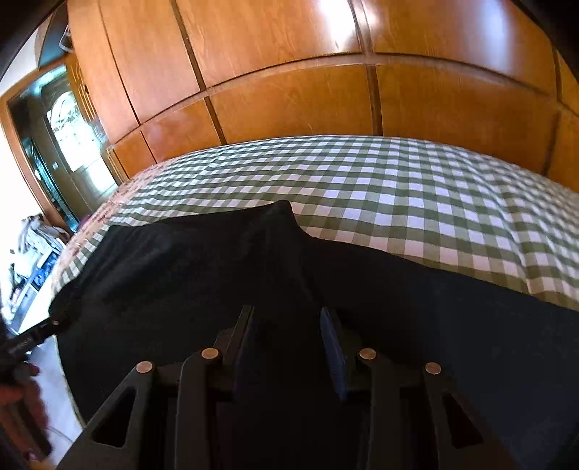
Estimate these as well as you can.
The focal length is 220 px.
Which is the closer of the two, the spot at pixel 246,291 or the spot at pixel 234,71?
The spot at pixel 246,291 is nearer.

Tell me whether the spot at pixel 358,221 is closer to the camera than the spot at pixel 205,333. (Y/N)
N.

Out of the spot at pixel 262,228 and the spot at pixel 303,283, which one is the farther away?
The more distant is the spot at pixel 262,228.

